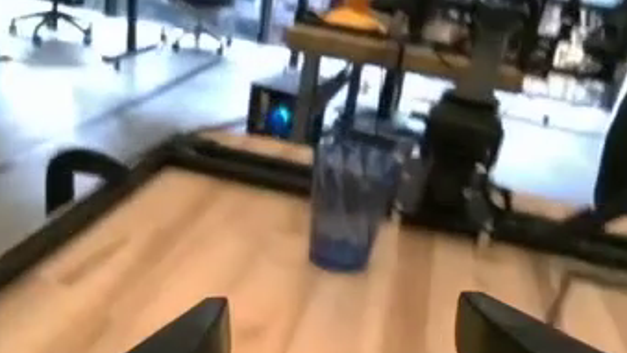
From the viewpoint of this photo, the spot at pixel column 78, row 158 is 26.7 in away.
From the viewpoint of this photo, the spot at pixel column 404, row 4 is 89.3 in away.
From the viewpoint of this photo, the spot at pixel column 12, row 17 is 182.1 in away.
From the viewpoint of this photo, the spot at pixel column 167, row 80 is 161.6 in away.
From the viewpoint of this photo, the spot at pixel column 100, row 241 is 23.4 in away.
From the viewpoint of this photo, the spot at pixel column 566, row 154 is 142.8 in away.
